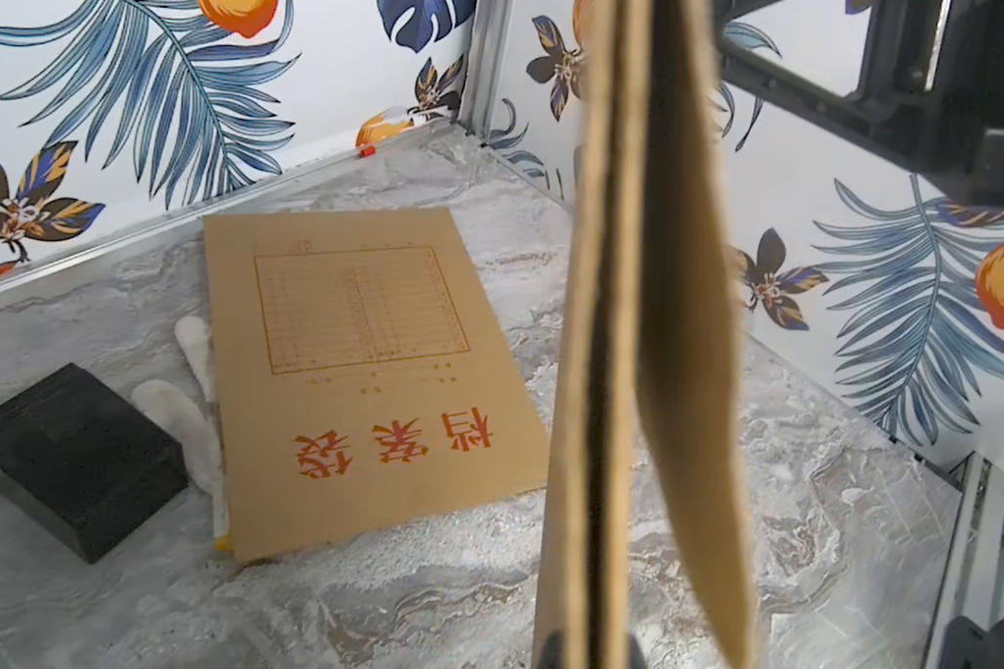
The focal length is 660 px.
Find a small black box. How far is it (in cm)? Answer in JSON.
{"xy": [64, 447], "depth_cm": 40.0}
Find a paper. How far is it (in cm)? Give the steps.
Location: (379, 418)
Edges: (218, 389), (515, 363)
Size in the image = √((515 - 218)² + (389 - 363)²) = 298 px
Physical size ≈ 23.3 cm
Depth = focal length · physical size / size in the image = 660 · 23.3 / 298 = 51.6 cm
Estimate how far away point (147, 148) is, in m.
0.573
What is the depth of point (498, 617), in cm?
45.0
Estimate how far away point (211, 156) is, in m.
0.636
